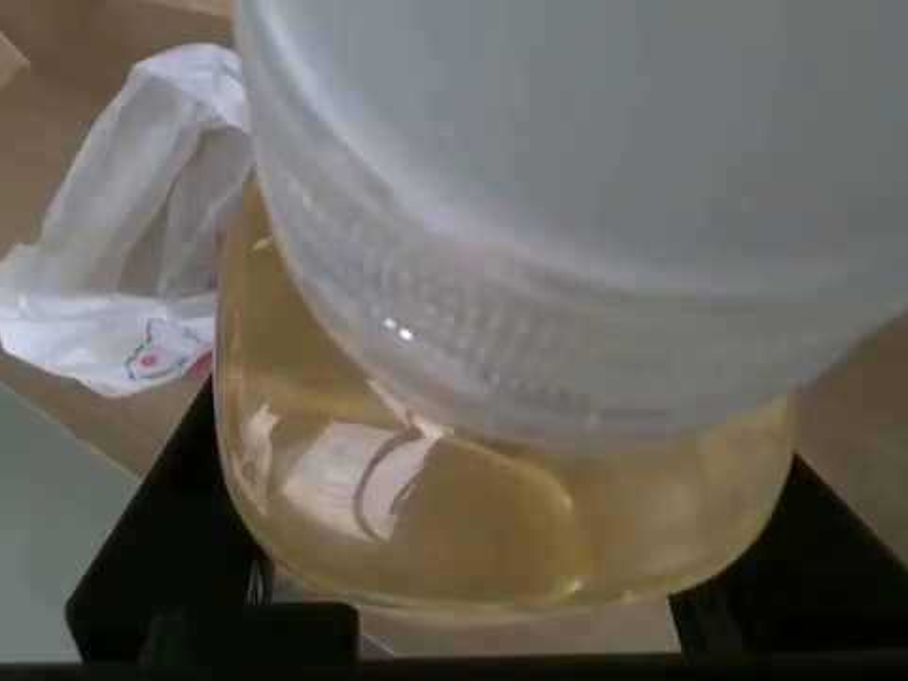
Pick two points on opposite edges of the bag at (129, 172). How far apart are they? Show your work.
Actual size ≈ 29.6 cm
Edges: (84, 382), (155, 55)
Size in the image = √((155 − 84)² + (382 − 55)²) = 335 px
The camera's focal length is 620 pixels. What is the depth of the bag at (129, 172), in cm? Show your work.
Distance from the camera = focal length × actual size / size in the image = 620 × 29.6 / 335 = 54.8 cm
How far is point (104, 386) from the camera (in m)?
0.51
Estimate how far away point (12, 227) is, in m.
0.65
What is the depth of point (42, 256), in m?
0.52
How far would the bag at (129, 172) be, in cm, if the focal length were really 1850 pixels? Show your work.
Distance from the camera = focal length × actual size / size in the image = 1850 × 29.6 / 335 = 163.5 cm
